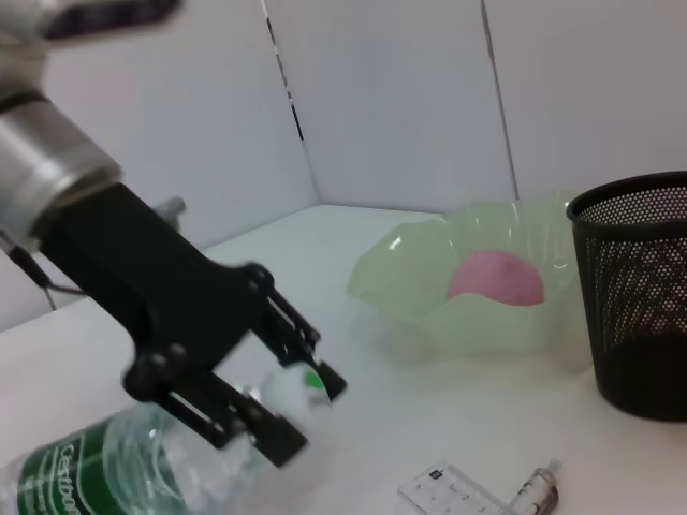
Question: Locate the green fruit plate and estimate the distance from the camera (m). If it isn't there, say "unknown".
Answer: (x=424, y=281), 0.521 m

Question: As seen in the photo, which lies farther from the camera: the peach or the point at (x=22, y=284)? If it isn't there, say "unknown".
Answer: The point at (x=22, y=284)

